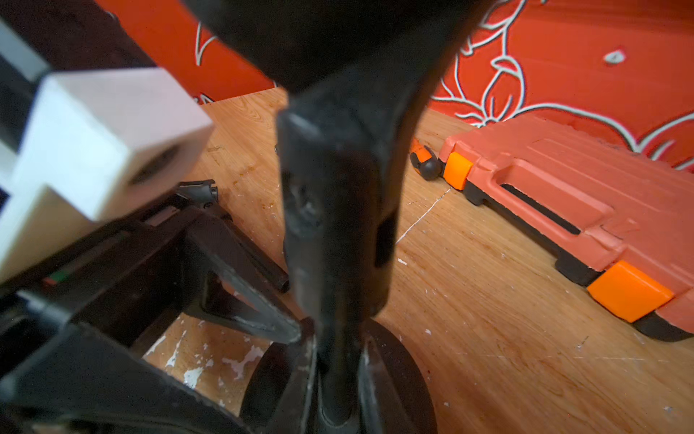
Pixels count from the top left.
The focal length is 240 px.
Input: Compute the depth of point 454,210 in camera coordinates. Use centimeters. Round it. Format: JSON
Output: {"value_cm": 32}
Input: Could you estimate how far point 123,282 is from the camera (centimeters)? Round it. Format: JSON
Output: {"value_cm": 10}
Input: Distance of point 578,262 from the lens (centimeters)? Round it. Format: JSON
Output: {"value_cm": 23}
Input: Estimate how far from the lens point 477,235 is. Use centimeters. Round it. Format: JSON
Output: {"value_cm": 29}
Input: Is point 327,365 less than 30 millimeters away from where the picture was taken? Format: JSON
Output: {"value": false}
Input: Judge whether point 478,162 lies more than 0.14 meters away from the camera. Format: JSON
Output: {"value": true}
